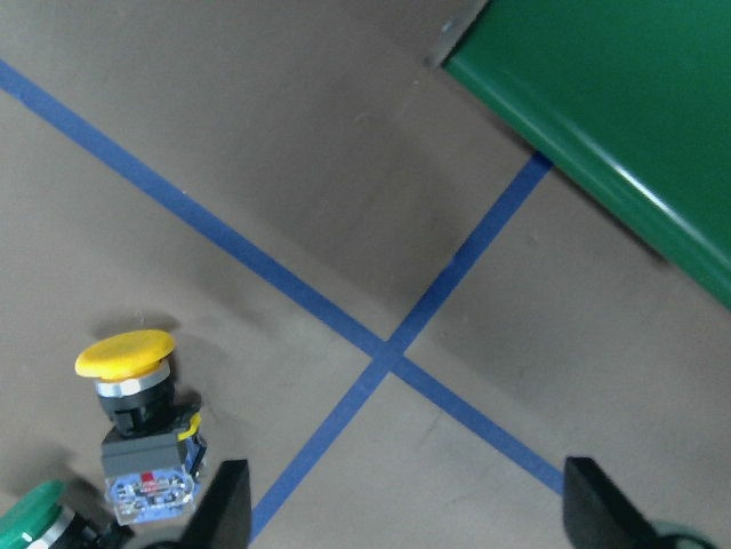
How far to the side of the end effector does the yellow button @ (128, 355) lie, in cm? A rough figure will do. About 11 cm to the left.
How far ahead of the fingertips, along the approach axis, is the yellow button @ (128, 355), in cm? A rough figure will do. Close to 6 cm.
